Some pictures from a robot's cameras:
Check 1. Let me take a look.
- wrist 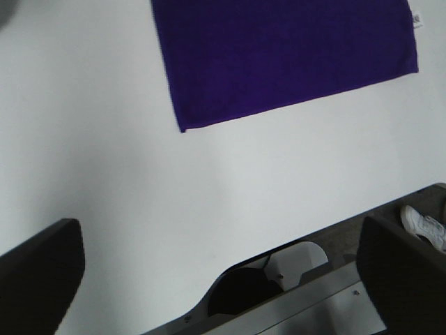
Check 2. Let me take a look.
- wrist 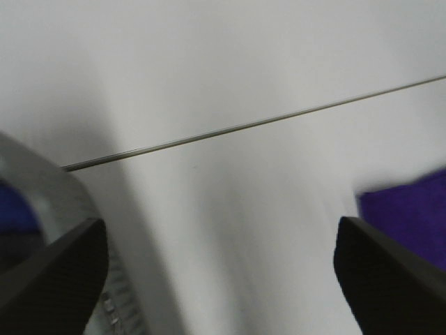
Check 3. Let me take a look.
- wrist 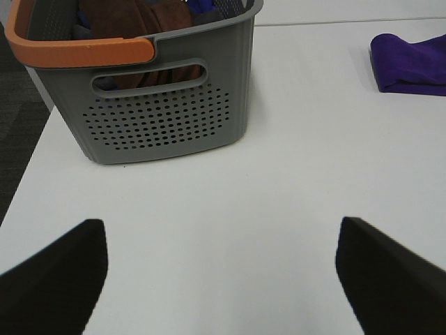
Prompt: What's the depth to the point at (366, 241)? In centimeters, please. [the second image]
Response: 10.0

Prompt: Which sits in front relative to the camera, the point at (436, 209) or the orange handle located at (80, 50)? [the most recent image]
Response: orange handle located at (80, 50)

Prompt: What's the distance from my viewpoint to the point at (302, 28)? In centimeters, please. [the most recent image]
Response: 66.1

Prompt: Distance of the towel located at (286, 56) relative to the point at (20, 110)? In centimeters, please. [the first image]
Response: 24.6

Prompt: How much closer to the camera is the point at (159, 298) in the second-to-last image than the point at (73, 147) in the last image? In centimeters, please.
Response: 13.7

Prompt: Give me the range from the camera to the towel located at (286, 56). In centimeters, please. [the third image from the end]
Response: 35.3

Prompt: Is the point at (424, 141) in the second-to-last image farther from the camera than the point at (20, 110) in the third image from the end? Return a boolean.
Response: true

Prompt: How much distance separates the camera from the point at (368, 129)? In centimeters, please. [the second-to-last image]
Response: 37.7

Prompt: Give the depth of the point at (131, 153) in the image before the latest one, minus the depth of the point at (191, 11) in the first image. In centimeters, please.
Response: 5.6

